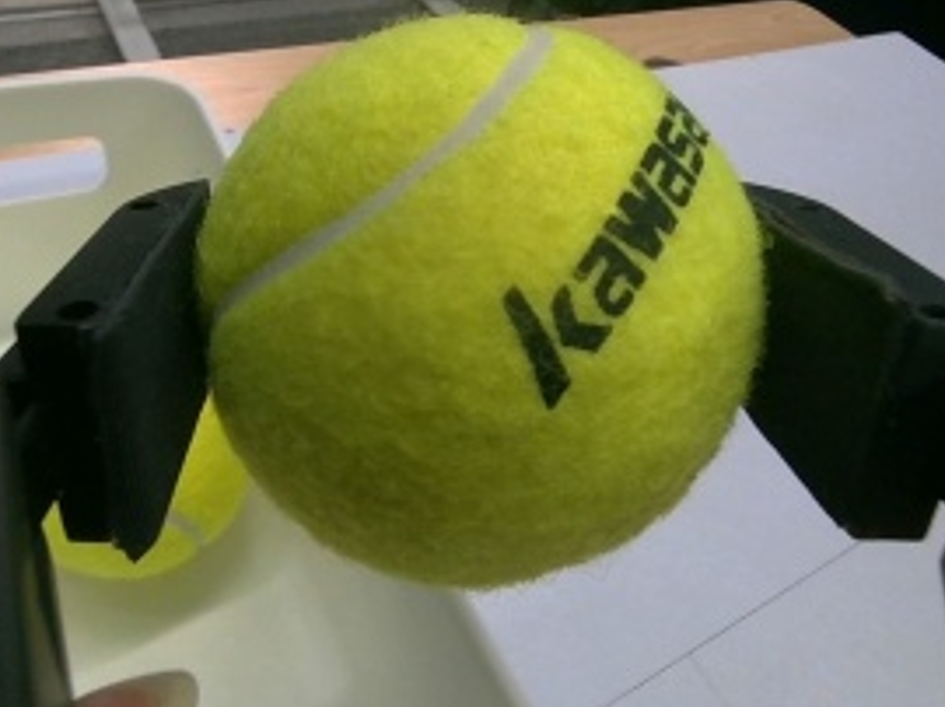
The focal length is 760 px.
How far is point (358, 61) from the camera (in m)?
0.085
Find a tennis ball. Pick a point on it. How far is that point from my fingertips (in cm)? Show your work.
Where the fingertips would meet: at (449, 268), depth ≈ 10.8 cm
Tennis ball: at (481, 257), depth ≈ 7.4 cm
Ahead = object depth - fingertip depth = 7.4 - 10.8 = -3.4 cm
Right of the fingertips ≈ 0.2 cm
Down from the fingertips ≈ 0.0 cm
Total distance = sqrt(ahead^2 + right^2 + down^2) = sqrt((-3.4)^2 + 0.2^2 + 0.0^2) = 3.4 cm
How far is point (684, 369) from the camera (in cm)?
7.8
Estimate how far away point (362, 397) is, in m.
0.077
